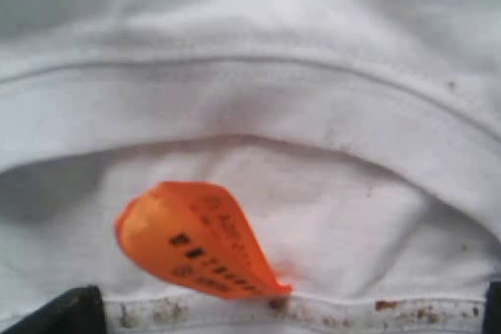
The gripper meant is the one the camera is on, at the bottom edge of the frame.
Would the gripper have to move left or right to meet the T-shirt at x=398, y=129? Use a full sentence. To line up with the T-shirt, the gripper must shift right.
Depth reading at the T-shirt in m? Tell me briefly. The T-shirt appears at a camera distance of 0.105 meters.
On the wrist camera, does the arm need to shift up or down to be pointed dead at the T-shirt? Use a full sentence. Judging by the wrist camera, the tool tip reaches alignment with the T-shirt by moving up.
